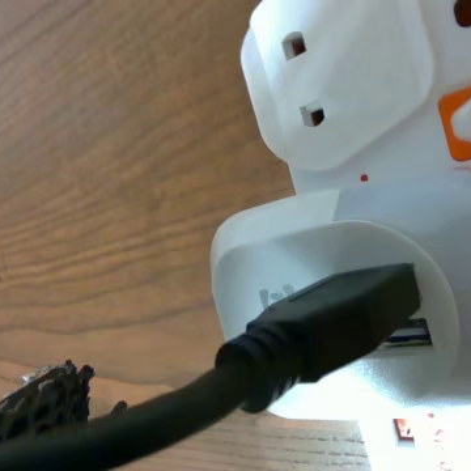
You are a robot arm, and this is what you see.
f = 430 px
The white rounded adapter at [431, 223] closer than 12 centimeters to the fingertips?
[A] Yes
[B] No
[A]

